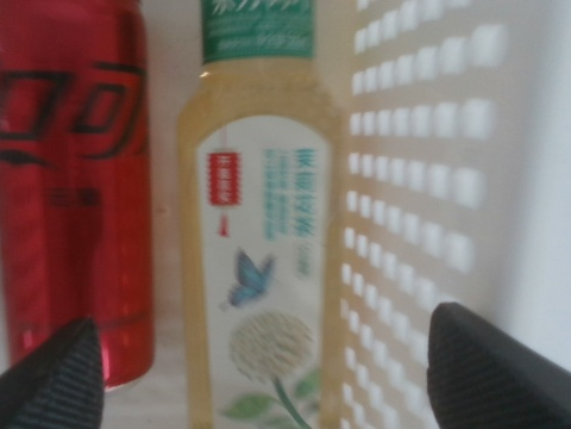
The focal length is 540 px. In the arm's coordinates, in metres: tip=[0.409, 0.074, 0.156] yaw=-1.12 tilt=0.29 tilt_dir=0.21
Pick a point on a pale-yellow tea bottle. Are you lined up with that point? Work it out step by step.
Pale-yellow tea bottle: at (258, 240)
Going straight down, the gripper lands at: (250, 285)
Offset right in the picture ≈ 0.003 m
Offset up in the picture ≈ 0.016 m
Picture right, in the arm's axes = (cos(yaw), sin(yaw)) = (cos(-1.12), sin(-1.12)) = (0.436, -0.900)
Picture up, in the arm's axes = (-sin(yaw), cos(yaw)) = (0.900, 0.436)
Move = offset right × picture right + offset up × picture up = 0.003 × (0.436, -0.900) + 0.016 × (0.900, 0.436) = (0.016, 0.004) m
Target = tip + move = (0.409, 0.074) + (0.016, 0.004) = (0.425, 0.078) m
Distance to move = √(0.016² + 0.004²) = 0.016 m
Lined up (within 0.02 m)? 0.016 < 0.02, so yes
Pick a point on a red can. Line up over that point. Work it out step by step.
Red can: at (68, 179)
Going straight down, the gripper lands at: (250, 285)
Offset right in the picture ≈ -0.059 m
Offset up in the picture ≈ 0.039 m
Picture right, in the arm's axes = (cos(yaw), sin(yaw)) = (cos(-1.12), sin(-1.12)) = (0.436, -0.900)
Picture up, in the arm's axes = (-sin(yaw), cos(yaw)) = (0.900, 0.436)
Move = offset right × picture right + offset up × picture up = -0.059 × (0.436, -0.900) + 0.039 × (0.900, 0.436) = (0.009, 0.070) m
Target = tip + move = (0.409, 0.074) + (0.009, 0.070) = (0.418, 0.144) m
Distance to move = √(0.009² + 0.070²) = 0.071 m
Lined up before the move (within 0.02 m)? 0.071 ≥ 0.02, so no
